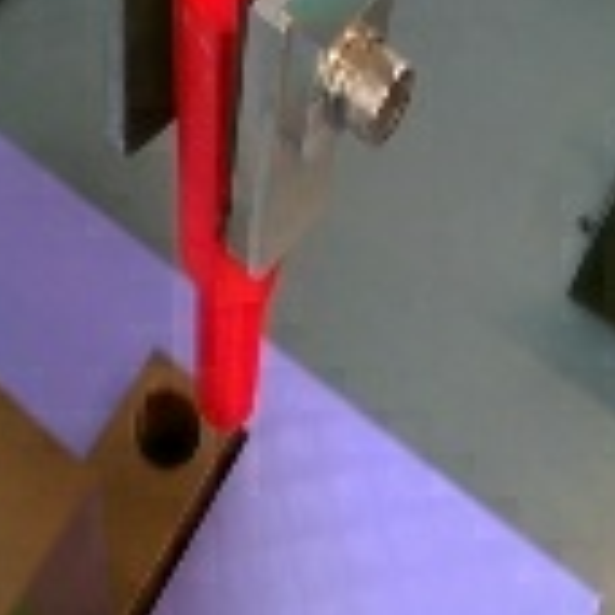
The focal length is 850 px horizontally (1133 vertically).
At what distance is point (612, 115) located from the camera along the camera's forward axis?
0.409 m

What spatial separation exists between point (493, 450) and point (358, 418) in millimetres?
85

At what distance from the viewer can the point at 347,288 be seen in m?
0.345

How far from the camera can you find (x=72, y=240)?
0.269 meters

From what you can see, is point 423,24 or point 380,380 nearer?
point 380,380

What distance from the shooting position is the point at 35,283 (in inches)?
10.21

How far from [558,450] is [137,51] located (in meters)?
0.233

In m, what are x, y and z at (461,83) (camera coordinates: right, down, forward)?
(0.069, -0.077, 0.406)

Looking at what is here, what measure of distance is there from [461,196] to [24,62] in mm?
200

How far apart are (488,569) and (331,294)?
0.402 feet

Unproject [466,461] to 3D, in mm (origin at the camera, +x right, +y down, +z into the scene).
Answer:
(56, 42, 319)

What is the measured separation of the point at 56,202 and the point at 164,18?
14.6cm

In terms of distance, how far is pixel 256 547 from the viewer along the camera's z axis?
0.765 ft

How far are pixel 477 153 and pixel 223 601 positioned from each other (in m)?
0.218

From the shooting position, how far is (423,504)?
24.7 cm

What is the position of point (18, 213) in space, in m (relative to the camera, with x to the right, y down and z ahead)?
(-0.095, -0.024, 0.270)

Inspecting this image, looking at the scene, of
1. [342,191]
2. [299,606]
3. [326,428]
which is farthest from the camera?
[342,191]

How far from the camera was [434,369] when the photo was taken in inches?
13.15

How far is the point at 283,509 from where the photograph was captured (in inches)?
9.42

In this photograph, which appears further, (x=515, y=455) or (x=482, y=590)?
(x=515, y=455)

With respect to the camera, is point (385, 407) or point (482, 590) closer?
point (482, 590)

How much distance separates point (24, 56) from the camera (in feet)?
1.235

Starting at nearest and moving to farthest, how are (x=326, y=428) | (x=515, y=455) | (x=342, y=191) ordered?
(x=326, y=428) < (x=515, y=455) < (x=342, y=191)
